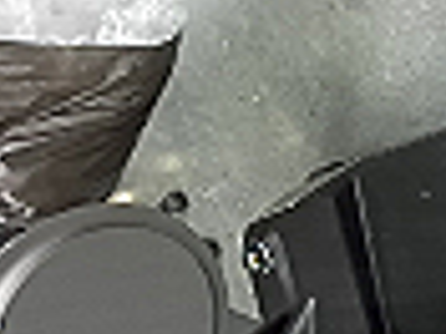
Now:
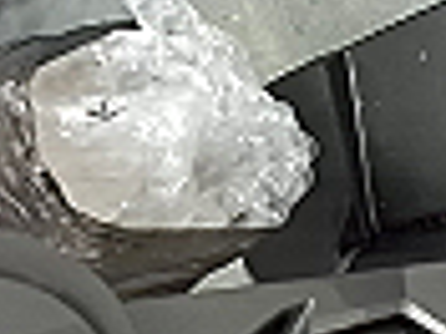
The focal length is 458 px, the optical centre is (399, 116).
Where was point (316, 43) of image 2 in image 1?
[329, 124]
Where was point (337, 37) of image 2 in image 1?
[348, 122]
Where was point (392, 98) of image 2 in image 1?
[400, 231]
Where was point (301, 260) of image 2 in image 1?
out of view
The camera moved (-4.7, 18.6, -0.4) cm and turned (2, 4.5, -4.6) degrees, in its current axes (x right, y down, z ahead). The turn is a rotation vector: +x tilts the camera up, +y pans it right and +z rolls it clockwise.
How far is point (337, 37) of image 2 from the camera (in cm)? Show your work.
In image 1: (348, 122)
Lens distortion: small
Without the rotation = (348, 122) rotated by (-2, -4.5, 4.6) degrees = (310, 133)
Parallax in y = 133 − 37 = 96 px
Pixels from centre = 133 − 116 = 17 px
Depth = (focal length × move down − pixels from centre × move ahead) ÷ parallax = (458 × 18.6 − 17 × (-0.4)) ÷ 96 = (8518.8 − (-6.8)) ÷ 96 = 8525.6 ÷ 96 = 88.8 cm
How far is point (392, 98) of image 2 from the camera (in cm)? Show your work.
In image 1: (400, 231)
Lens distortion: small
Without the rotation = (400, 231) rotated by (-2, -4.5, 4.6) degrees = (354, 247)
Parallax in y = 247 − 98 = 149 px
Pixels from centre = 247 − 116 = 131 px
Depth = (focal length × move down − pixels from centre × move ahead) ÷ parallax = (458 × 18.6 − 131 × (-0.4)) ÷ 149 = (8518.8 − (-52.4)) ÷ 149 = 8571.2 ÷ 149 = 57.5 cm
